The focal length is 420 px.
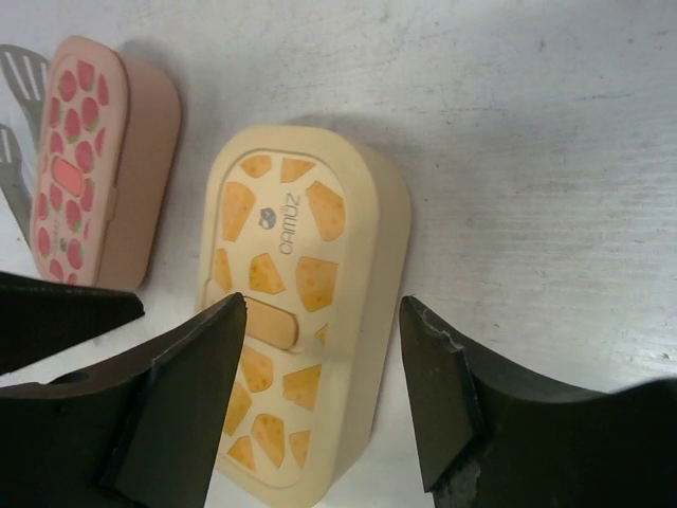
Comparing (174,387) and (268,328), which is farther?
(268,328)

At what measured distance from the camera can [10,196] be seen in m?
0.425

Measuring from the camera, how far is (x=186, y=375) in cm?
9.6

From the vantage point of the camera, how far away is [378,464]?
0.230m

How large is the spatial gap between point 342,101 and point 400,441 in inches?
7.40

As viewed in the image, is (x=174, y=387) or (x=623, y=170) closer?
(x=174, y=387)

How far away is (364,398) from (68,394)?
0.157 m

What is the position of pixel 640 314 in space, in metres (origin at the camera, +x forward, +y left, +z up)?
(0.161, -0.119, -0.022)

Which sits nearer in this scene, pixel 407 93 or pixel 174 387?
pixel 174 387

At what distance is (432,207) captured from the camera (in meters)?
0.204

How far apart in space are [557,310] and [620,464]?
0.497 feet

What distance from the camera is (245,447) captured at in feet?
0.704

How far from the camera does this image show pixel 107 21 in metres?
0.343

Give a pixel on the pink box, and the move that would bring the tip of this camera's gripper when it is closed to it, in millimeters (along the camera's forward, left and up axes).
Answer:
(90, 159), offset (128, 162, 85)

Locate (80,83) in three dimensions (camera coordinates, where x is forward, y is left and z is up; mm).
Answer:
(277, 174, 120)

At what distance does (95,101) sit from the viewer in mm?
269

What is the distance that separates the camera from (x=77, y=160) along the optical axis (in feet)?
0.937

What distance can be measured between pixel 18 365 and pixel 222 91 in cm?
19.7
